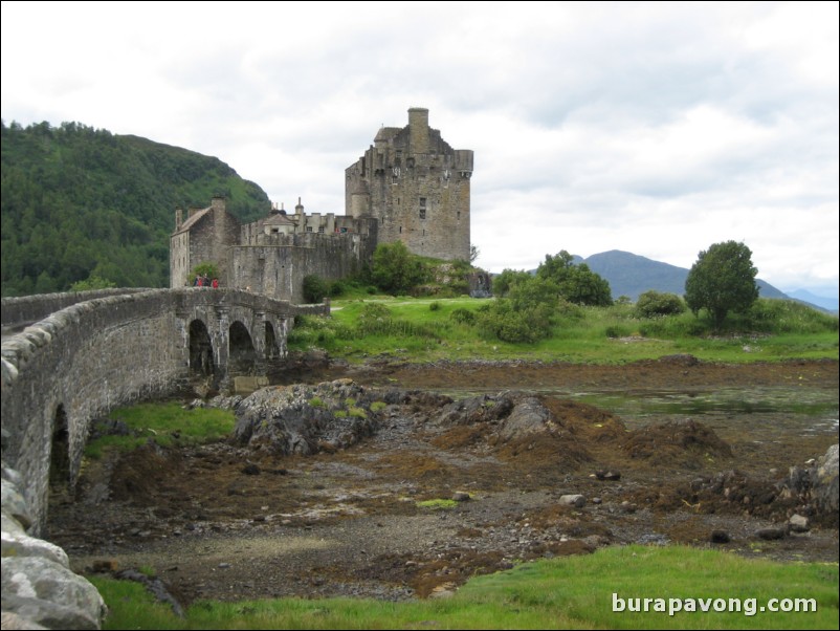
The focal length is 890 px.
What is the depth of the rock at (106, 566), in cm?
1205.5
